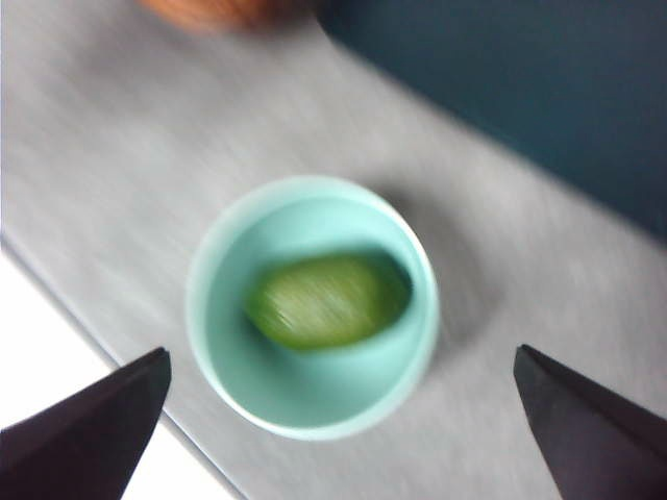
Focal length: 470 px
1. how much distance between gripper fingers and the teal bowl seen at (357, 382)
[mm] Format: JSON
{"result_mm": 128}
